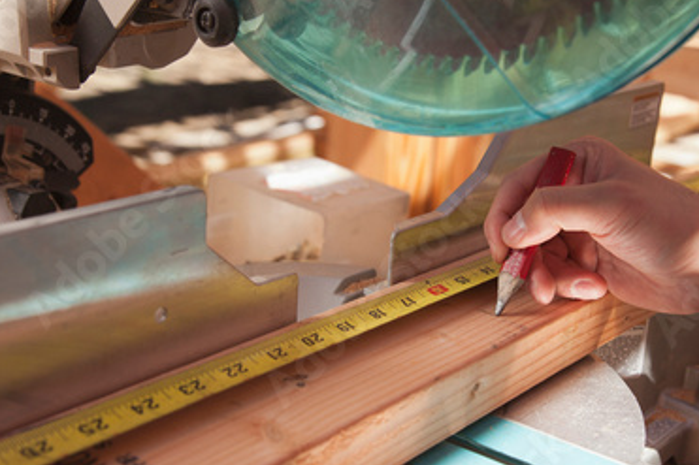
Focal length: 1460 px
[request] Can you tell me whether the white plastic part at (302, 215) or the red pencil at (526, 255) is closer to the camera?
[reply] The red pencil
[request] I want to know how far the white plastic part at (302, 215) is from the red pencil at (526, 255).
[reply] 0.300 meters
